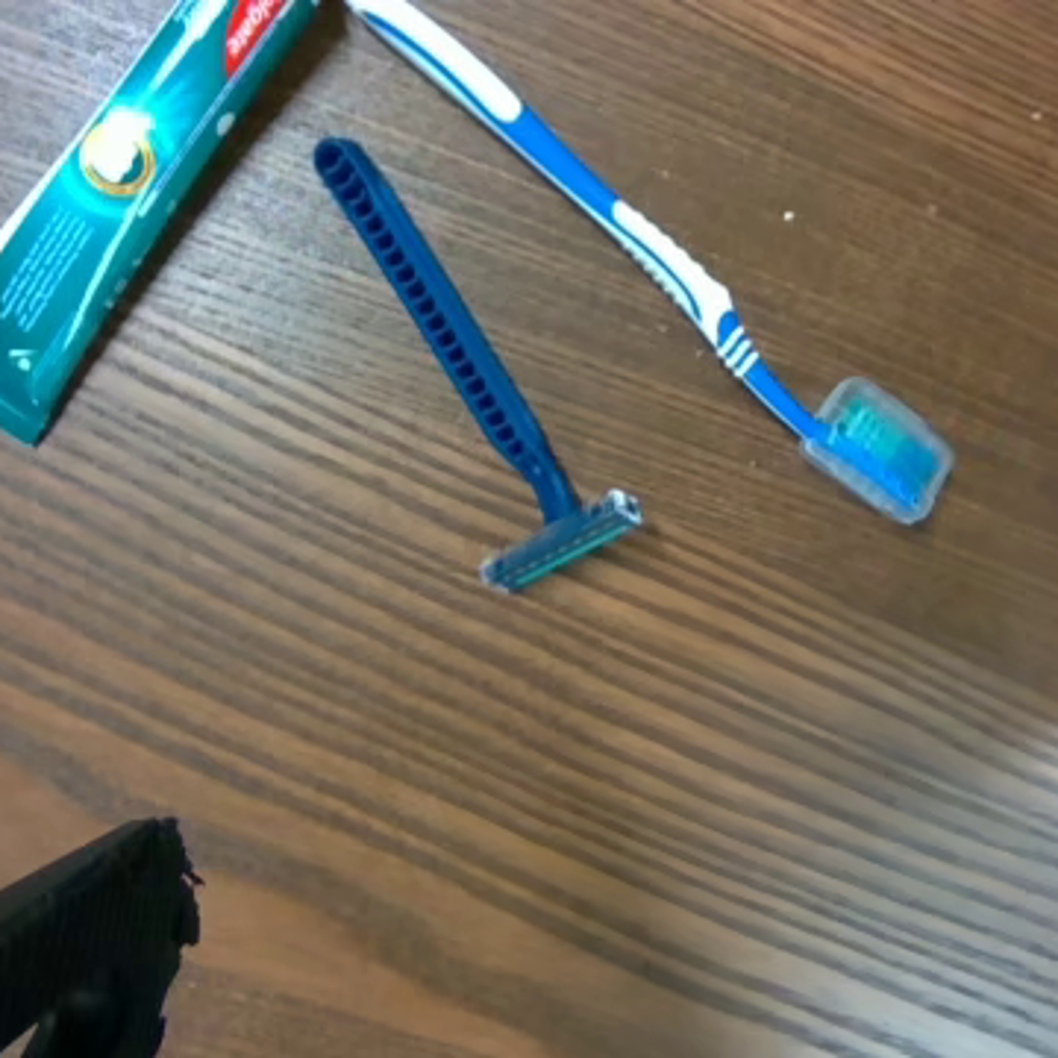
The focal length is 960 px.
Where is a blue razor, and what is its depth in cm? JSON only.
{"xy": [580, 527], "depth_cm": 22.7}
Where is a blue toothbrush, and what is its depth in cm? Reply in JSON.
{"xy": [874, 445], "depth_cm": 24.0}
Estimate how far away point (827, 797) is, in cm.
25.8
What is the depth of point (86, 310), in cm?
21.7
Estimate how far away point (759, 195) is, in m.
0.242
